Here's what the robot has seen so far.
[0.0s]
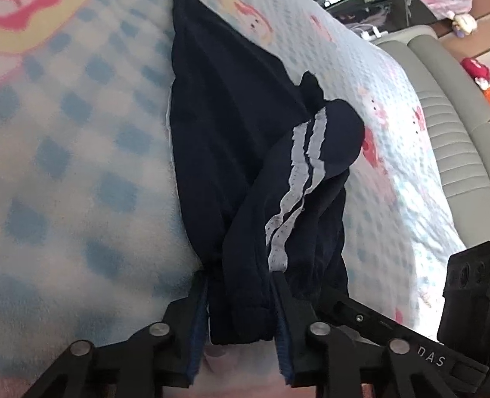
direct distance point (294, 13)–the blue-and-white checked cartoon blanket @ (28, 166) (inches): 25.5
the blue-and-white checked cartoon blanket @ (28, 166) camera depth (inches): 2.5
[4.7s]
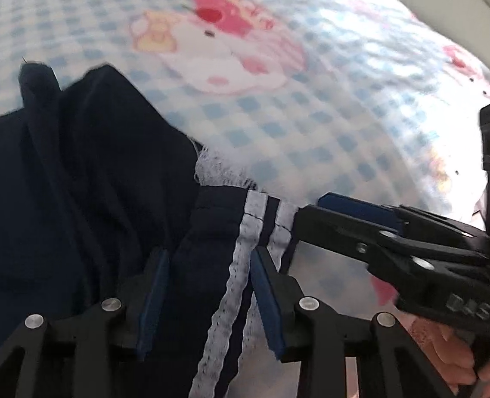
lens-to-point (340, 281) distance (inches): 6.1
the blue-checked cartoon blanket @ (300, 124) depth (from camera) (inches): 7.7
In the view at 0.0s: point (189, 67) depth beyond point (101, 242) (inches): 2.7
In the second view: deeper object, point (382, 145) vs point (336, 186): point (382, 145)
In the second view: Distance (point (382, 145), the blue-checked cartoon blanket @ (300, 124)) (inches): 3.5
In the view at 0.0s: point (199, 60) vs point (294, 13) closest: point (199, 60)
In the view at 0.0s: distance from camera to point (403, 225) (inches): 16.0
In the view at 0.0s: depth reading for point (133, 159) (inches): 4.0
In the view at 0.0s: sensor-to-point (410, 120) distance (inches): 30.4
